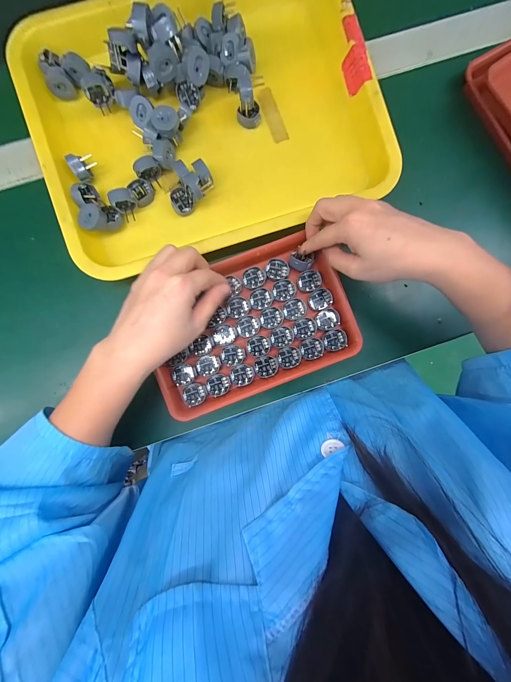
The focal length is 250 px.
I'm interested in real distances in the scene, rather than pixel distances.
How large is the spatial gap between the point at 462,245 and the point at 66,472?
1.230 ft

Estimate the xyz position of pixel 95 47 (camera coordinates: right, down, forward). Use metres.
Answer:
(-0.190, -0.348, 0.303)

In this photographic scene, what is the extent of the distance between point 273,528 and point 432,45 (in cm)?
57.4

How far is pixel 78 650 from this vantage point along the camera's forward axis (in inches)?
5.39

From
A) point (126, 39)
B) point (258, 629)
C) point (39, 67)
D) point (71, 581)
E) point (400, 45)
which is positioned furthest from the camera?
point (400, 45)

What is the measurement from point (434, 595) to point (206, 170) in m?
0.39

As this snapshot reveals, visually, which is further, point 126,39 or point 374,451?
point 126,39

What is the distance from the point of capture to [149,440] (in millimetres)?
310

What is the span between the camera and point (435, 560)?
145 millimetres

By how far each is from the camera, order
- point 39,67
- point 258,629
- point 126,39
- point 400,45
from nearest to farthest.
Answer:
point 258,629 < point 126,39 < point 39,67 < point 400,45

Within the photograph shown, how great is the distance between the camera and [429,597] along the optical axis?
139mm

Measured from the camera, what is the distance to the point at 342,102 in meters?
0.31

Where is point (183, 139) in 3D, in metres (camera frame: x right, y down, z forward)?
(-0.087, -0.242, 0.307)

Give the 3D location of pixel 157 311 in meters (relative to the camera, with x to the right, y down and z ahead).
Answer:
(-0.082, -0.024, 0.215)

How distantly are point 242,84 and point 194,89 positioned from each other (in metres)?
0.06

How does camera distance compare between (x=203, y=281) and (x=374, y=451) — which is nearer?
(x=374, y=451)

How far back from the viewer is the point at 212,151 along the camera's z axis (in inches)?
12.28

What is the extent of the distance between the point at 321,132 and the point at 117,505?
1.522 feet

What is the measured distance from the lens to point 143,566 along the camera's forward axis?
0.576 ft

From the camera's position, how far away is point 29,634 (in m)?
0.15

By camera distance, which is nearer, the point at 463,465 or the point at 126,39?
the point at 463,465

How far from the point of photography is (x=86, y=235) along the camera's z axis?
285 millimetres

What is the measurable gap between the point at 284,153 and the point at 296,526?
15.34 inches
